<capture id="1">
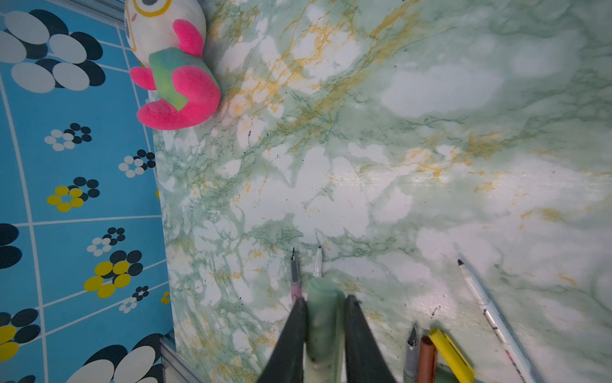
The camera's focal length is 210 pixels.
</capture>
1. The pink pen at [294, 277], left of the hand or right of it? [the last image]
left
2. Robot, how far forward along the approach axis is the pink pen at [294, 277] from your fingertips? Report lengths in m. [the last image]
0.128
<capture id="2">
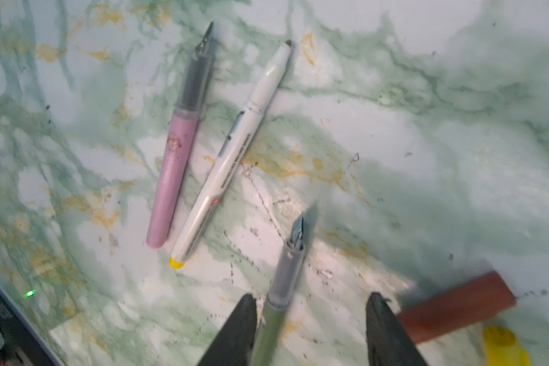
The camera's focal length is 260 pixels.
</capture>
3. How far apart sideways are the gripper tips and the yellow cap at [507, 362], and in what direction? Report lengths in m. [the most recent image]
right: 0.068
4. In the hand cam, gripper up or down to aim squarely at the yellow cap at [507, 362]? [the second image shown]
down
